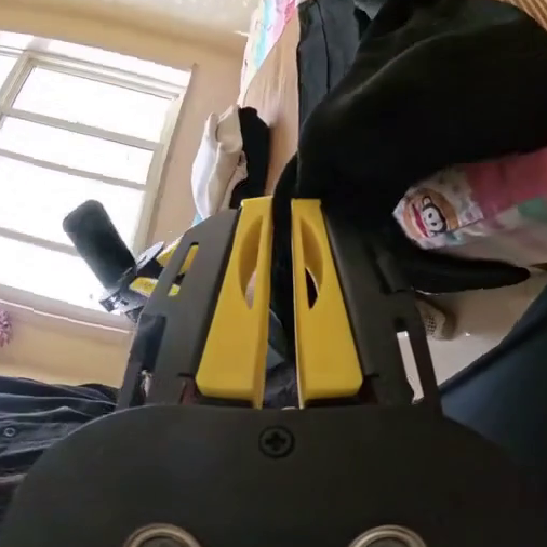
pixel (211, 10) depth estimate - 1.66 m.
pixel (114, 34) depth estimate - 1.76 m.
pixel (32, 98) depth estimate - 1.79 m.
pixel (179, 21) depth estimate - 1.77 m.
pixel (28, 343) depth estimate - 1.67 m.
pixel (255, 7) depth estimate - 1.61 m.
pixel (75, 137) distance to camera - 1.93 m.
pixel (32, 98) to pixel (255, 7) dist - 2.05 m.
